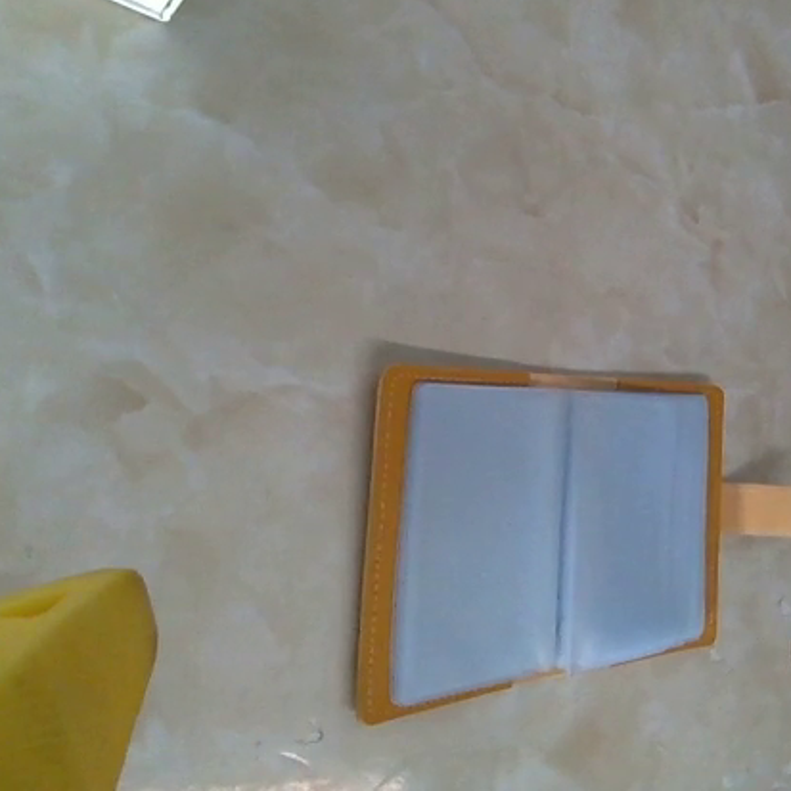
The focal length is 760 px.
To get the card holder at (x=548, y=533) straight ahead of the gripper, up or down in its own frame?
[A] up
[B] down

[B]

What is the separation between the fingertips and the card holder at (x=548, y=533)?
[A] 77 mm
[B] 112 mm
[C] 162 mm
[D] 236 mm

[C]

